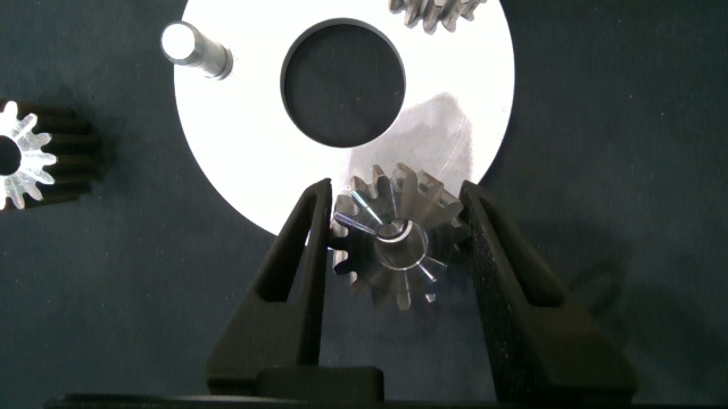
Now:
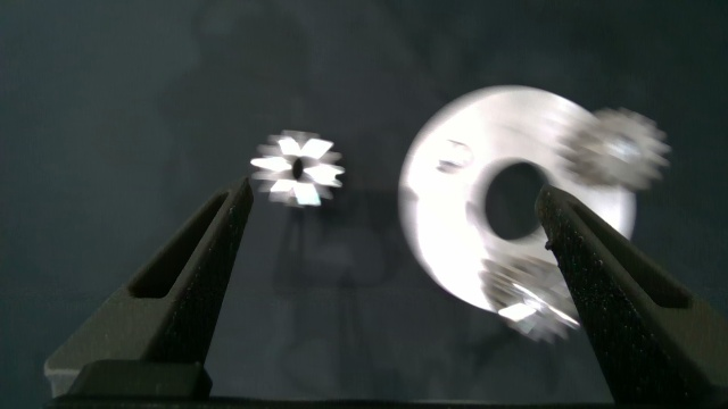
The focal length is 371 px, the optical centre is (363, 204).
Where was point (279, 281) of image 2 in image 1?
[88, 301]
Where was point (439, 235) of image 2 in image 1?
[249, 175]
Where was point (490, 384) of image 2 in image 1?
[402, 339]
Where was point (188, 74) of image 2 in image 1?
out of view
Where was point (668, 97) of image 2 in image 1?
out of view
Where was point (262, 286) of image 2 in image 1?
[71, 314]
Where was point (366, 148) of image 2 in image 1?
[116, 91]
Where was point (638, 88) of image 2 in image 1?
out of view
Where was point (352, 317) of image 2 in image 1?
[194, 315]
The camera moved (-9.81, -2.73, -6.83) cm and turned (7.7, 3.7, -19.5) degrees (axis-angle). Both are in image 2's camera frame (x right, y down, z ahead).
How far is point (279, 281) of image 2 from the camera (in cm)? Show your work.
In image 1: (88, 301)
Lens distortion: small
Corrected for the turn = (88, 301) rotated by (-7.7, -3.7, 19.5) degrees = (13, 250)
Shift in x = 13 - 279 = -266 px
Pixels from centre = 13 - 363 = -350 px
Depth = (focal length * move right - pixels from centre * move ahead) / shift = (371 * (-9.81) - (-350) * (-6.83)) / (-266) = (-3639.51 - 2390.5) / (-266) = -6030.01 / (-266) = 22.7 cm
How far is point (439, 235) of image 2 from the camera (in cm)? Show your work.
In image 1: (249, 175)
Lens distortion: small
Corrected for the turn = (249, 175) rotated by (-7.7, -3.7, 19.5) degrees = (232, 183)
Shift in x = 232 - 439 = -207 px
Pixels from centre = 232 - 363 = -131 px
Depth = (focal length * move right - pixels from centre * move ahead) / shift = (371 * (-9.81) - (-131) * (-6.83)) / (-207) = (-3639.51 - 894.73) / (-207) = -4534.24 / (-207) = 21.9 cm
